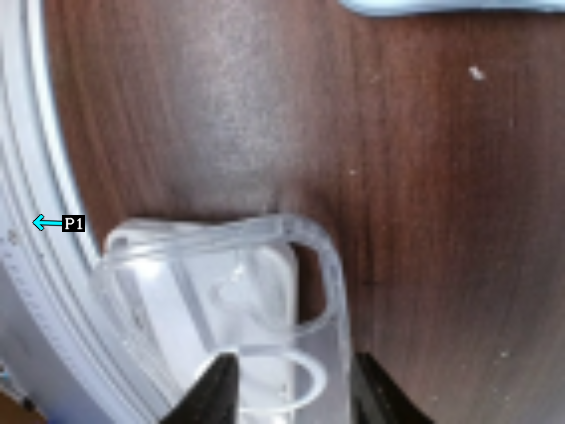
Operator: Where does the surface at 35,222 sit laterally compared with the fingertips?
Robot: 0.141 m left
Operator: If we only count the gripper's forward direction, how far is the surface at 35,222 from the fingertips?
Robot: 0.049 m
